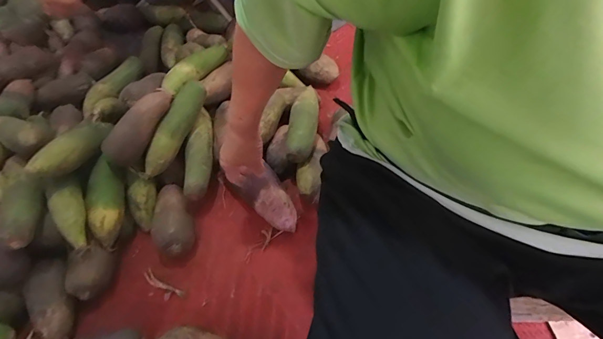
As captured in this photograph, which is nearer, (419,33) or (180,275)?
(419,33)

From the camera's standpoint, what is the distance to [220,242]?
0.671 m

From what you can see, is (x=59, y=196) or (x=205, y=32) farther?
(x=205, y=32)

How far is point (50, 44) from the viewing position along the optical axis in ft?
3.351

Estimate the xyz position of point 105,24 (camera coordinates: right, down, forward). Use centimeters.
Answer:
(-59.5, -44.2, 105.6)

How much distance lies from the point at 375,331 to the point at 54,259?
634 millimetres

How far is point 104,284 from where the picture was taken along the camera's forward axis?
612mm

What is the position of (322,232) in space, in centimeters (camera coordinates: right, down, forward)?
(2.0, 6.1, 33.4)

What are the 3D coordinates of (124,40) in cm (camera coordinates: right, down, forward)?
(-54.4, -39.6, 106.5)

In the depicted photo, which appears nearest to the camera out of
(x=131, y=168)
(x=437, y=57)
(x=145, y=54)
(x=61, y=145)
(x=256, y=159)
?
(x=437, y=57)

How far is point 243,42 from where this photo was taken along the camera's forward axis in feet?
1.280

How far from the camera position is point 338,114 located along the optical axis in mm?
738

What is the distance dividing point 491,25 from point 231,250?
0.595 metres

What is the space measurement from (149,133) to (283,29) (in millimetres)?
474

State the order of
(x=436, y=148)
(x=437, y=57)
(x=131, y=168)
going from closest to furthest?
(x=437, y=57)
(x=436, y=148)
(x=131, y=168)

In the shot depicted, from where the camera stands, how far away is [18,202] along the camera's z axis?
551 mm

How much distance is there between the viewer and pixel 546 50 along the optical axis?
0.462 feet

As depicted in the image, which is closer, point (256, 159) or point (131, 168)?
point (256, 159)

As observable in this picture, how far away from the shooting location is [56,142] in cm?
58.7

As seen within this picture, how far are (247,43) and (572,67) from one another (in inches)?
12.55

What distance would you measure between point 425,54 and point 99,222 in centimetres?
62.4

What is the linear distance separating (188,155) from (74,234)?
233 millimetres

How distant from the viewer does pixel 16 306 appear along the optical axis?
1.924 ft
